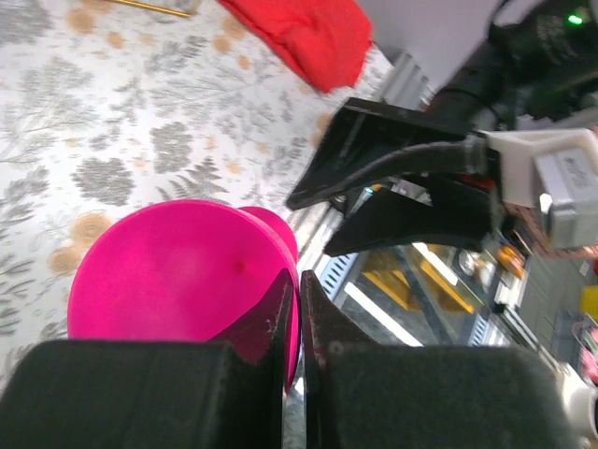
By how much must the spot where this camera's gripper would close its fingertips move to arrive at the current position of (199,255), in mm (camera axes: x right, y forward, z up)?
(-48, 35, 5)

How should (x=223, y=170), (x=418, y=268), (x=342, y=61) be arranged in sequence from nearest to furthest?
1. (x=223, y=170)
2. (x=342, y=61)
3. (x=418, y=268)

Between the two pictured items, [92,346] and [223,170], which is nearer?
[92,346]

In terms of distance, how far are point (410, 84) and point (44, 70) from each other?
0.640 m

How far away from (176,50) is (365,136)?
14.54 inches

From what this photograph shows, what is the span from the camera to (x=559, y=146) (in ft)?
0.575

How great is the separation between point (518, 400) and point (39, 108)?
1.610 feet

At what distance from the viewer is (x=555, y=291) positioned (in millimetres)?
2714

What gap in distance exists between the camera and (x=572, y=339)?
2.541m

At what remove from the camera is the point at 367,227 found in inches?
11.52

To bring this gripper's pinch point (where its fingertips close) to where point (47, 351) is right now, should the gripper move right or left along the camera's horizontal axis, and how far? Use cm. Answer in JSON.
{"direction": "left", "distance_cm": 2.0}

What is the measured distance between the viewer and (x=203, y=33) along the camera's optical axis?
0.511 metres

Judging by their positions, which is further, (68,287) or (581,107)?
(68,287)

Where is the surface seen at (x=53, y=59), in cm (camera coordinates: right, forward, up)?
(-27.8, 40.3, 19.1)

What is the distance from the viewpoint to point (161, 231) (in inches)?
6.73

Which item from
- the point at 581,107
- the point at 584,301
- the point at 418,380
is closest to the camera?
the point at 418,380

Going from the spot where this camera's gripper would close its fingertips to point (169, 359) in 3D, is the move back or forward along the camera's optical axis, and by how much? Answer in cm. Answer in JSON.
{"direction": "back", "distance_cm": 11.6}

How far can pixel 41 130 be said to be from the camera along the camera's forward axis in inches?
15.24

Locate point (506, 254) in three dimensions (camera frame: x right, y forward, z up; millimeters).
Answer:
(464, 812, -57)

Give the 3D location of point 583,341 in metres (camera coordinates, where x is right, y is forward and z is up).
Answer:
(1.975, 2.507, -0.785)

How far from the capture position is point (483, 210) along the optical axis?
237mm

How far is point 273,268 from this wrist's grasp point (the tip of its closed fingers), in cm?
3.7

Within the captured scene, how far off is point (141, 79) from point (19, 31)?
12.5 cm

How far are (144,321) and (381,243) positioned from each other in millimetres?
179

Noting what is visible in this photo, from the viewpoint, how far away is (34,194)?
1.230 feet

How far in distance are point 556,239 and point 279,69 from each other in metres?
0.497
